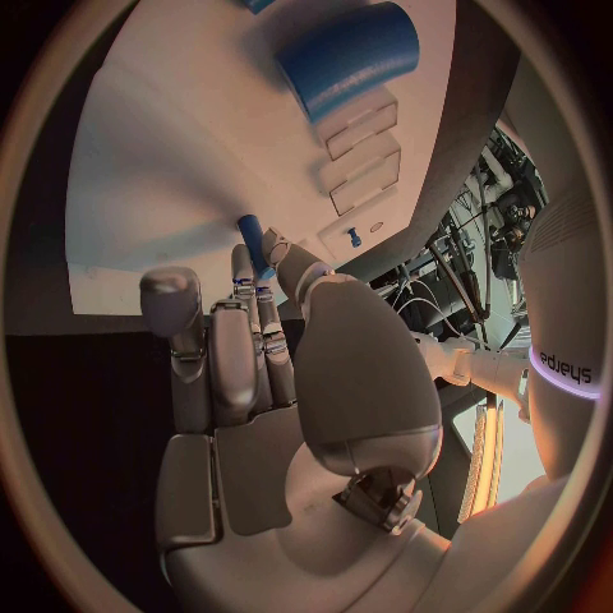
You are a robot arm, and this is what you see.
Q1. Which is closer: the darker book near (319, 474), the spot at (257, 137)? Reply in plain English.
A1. I can't find the darker book in this picture.

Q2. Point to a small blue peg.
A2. (254, 244)

